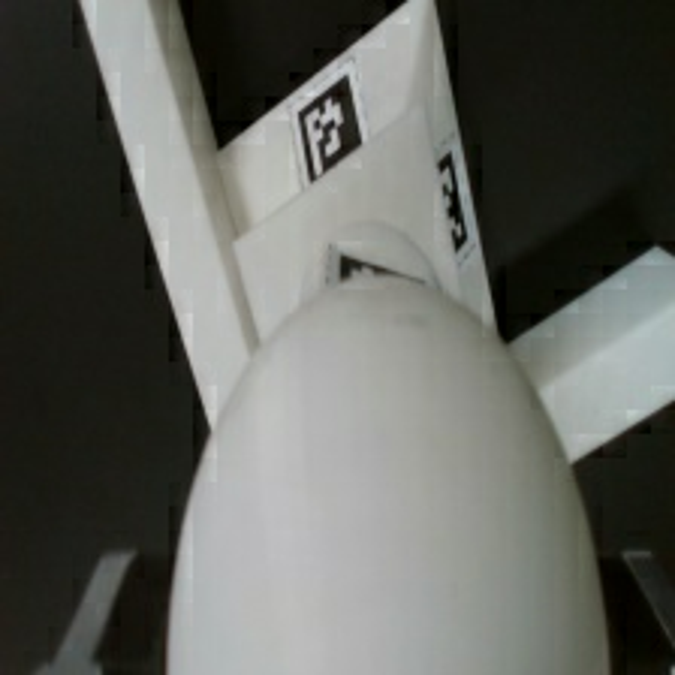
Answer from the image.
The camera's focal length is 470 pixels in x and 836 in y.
Estimate the distance between the camera and pixel [655, 366]. In mm, please. Tell me briefly. Answer: The z-distance from the camera to pixel [655, 366] is 167 millimeters.
Where along the depth axis is pixel [94, 486], counting from the camera, in mm? Use a full sentence. Answer: The distance from the camera to pixel [94, 486] comes out to 216 millimeters.
Does pixel [299, 52] appear deeper in the image than pixel [173, 486]? Write 1 for yes and 0 for no. Answer: 0
Estimate how far pixel [22, 323] lies from pixel [173, 486] in the physical scene. In mm, please. Tell me briefly. Answer: Pixel [173, 486] and pixel [22, 323] are 74 millimeters apart.
what is distance of pixel [173, 528] to the camera
In mm, please. Tell me briefly. Answer: The range from the camera to pixel [173, 528] is 219 millimeters.
Give me the depth of pixel [483, 82]. In mm, please. Tell me briefly. Answer: Pixel [483, 82] appears at a camera distance of 183 millimeters.
Could you estimate how far pixel [22, 323] is from the camera, in mm? Tell me briefly. Answer: The range from the camera to pixel [22, 323] is 204 millimeters.
